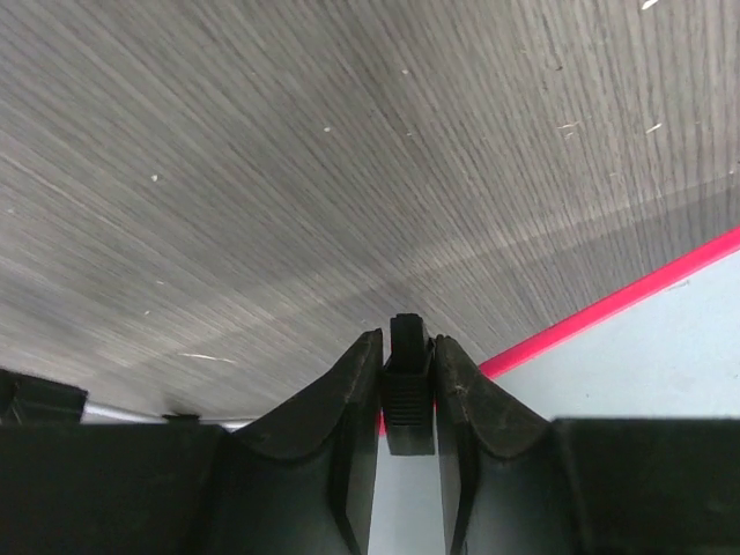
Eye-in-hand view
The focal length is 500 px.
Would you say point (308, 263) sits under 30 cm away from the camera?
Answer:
yes
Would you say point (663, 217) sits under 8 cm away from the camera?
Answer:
no
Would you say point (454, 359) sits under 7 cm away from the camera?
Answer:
no
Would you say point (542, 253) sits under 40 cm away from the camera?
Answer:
yes
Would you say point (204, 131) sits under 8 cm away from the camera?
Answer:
no
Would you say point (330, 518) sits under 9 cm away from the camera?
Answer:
yes
